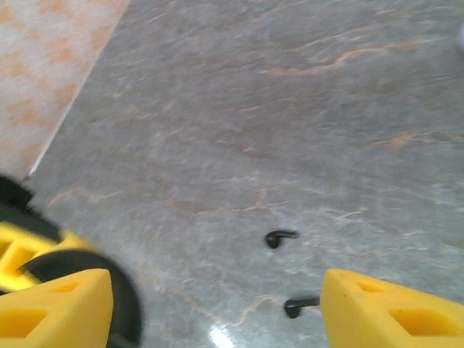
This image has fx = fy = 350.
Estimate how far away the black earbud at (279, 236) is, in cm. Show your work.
Real size: about 2.8 cm
Edges: (266, 243), (291, 231)
Size in the image = sqrt((291 - 266)^2 + (243 - 231)^2) = 28 px
Depth = focal length * real size / size in the image = 350 * 2.8 / 28 = 35.0 cm
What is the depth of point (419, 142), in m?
0.313
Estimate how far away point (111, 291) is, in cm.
9.3
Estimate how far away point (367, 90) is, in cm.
35.6
